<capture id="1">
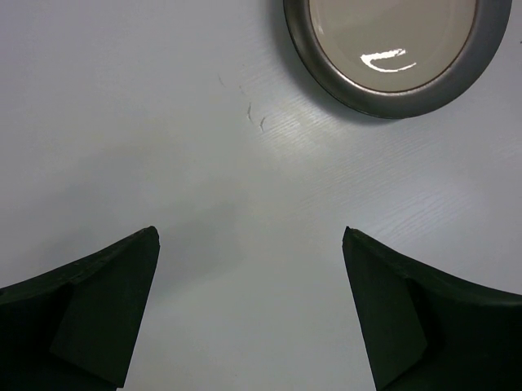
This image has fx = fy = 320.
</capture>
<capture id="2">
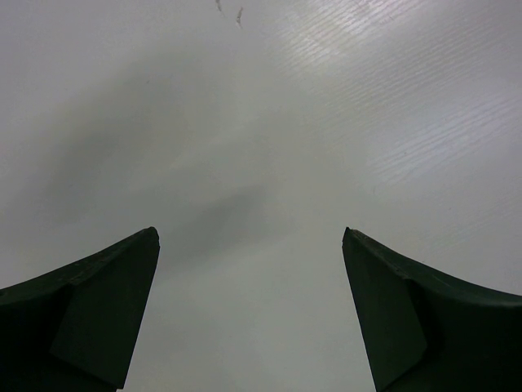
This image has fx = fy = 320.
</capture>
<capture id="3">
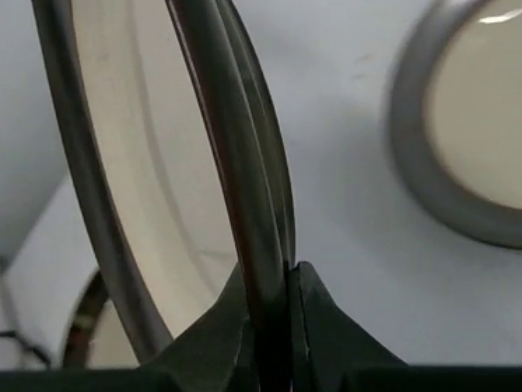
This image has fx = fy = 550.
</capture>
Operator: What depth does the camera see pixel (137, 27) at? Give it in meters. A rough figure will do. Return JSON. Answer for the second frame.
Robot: {"result_m": 0.21}
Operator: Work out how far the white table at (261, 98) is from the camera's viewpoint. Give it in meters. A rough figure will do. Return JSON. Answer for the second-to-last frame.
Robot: {"result_m": 0.23}
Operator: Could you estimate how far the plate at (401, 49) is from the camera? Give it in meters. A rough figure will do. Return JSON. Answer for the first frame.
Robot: {"result_m": 0.32}
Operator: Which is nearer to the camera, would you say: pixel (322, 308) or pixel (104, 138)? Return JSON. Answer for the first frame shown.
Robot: {"result": "pixel (104, 138)"}
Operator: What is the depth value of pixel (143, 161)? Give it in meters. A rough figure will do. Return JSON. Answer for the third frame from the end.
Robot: {"result_m": 0.31}
